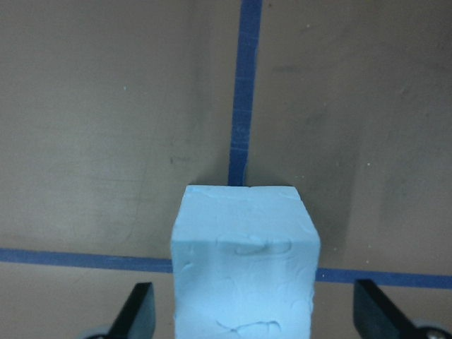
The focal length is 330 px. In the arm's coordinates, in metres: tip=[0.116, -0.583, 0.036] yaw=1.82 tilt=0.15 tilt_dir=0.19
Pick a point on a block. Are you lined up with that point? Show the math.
Block: at (243, 261)
Going straight down, the gripper lands at: (251, 287)
Offset right in the image ≈ -0.004 m
Offset up in the image ≈ 0.027 m
Image right, in the arm's axes = (cos(yaw), sin(yaw)) = (cos(1.82), sin(1.82)) = (-0.247, 0.969)
Image up, in the arm's axes = (-sin(yaw), cos(yaw)) = (-0.969, -0.247)
Move = offset right × image right + offset up × image up = -0.004 × (-0.247, 0.969) + 0.027 × (-0.969, -0.247) = (-0.025, -0.011) m
Target = tip + move = (0.116, -0.583) + (-0.025, -0.011) = (0.091, -0.594) m
Length of the move = √((-0.025)² + (-0.011)²) = 0.027 m
Lined up (within 0.02 m)? 0.027 ≥ 0.02, so no
